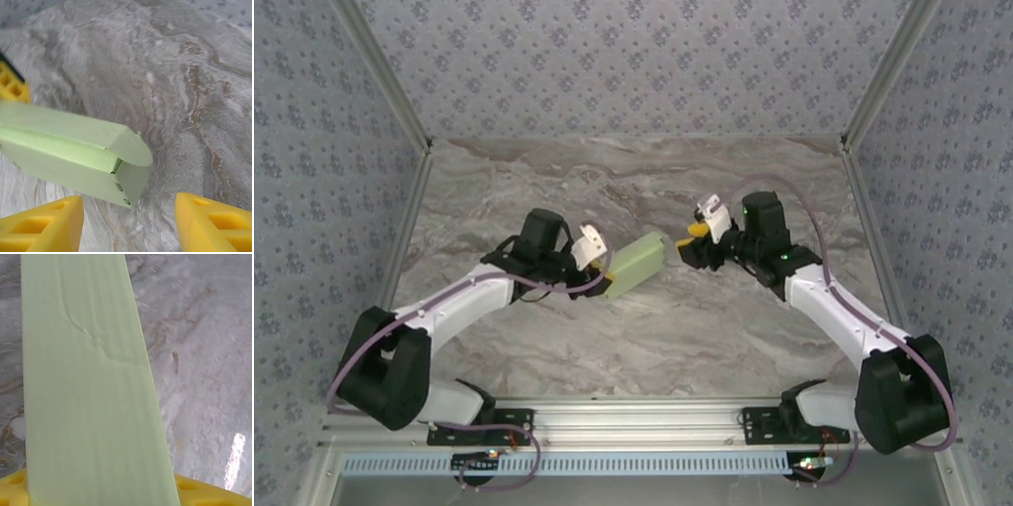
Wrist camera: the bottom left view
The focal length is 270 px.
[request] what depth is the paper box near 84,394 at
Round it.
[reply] 8 centimetres
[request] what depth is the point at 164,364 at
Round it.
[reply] 25 centimetres
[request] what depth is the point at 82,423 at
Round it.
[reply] 7 centimetres
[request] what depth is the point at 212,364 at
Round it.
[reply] 26 centimetres
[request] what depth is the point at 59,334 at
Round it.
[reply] 8 centimetres
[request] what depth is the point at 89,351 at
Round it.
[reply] 8 centimetres
